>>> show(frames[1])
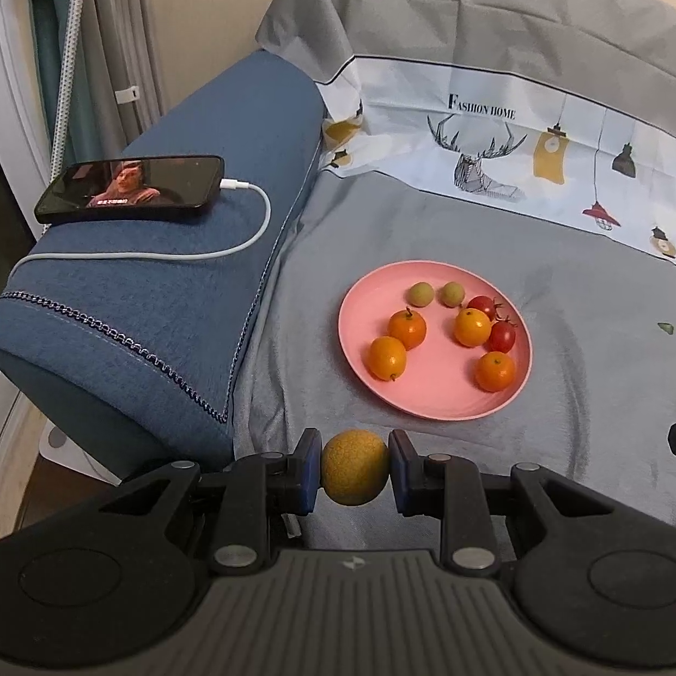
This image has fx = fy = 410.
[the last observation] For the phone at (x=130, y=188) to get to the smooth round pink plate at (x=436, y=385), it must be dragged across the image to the right.
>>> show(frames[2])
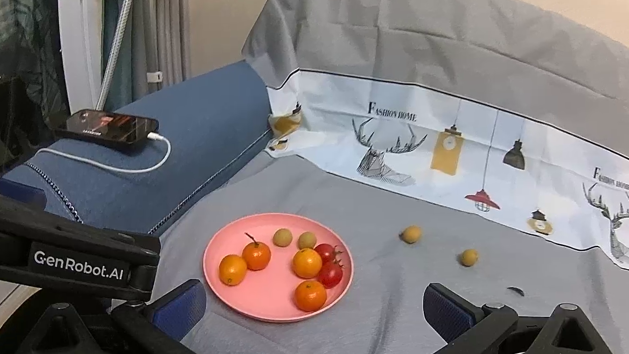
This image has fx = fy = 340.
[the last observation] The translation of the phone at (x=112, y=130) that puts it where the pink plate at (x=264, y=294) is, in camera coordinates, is 215 millimetres to the right, 215 millimetres down and 18 millimetres forward.
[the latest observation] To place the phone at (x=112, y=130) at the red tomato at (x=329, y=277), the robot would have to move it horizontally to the right in the image.
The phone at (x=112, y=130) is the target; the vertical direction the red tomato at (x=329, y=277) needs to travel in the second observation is up.
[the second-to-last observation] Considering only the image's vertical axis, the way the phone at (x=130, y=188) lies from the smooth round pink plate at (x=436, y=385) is up.
